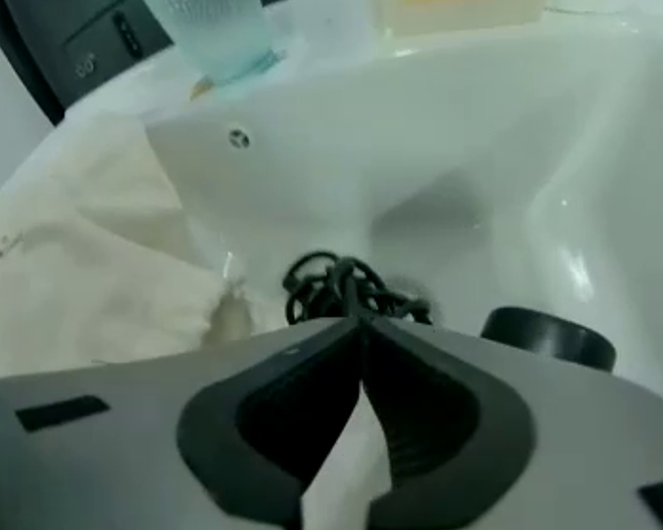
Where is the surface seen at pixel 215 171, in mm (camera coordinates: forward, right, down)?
(225, -98, -73)

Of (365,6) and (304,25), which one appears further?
(304,25)

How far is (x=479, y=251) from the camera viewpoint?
0.211m

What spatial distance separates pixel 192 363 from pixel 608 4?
256mm

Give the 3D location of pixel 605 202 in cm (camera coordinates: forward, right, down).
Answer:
(14.4, 18.8, -3.0)

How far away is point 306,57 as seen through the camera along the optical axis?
0.155 m

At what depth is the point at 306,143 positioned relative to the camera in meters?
0.187

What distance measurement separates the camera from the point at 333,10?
120 millimetres

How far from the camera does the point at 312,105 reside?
164 mm

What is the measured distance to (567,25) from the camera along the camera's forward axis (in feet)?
0.287

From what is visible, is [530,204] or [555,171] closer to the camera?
[555,171]

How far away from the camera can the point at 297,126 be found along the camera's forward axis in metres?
0.177

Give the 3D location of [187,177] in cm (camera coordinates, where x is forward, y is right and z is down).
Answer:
(23.8, -13.0, -7.1)

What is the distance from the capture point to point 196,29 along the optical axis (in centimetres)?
14.0

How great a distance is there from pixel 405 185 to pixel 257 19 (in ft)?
0.523

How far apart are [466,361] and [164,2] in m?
0.245

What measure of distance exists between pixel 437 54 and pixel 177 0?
0.168 metres

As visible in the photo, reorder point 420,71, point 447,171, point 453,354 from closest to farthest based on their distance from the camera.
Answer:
point 453,354 → point 420,71 → point 447,171

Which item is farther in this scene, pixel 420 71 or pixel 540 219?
pixel 540 219

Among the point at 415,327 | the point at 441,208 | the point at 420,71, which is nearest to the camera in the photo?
the point at 415,327

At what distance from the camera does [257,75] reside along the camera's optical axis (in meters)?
0.170

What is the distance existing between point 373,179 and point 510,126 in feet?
0.338

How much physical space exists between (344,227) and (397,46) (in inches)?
6.00
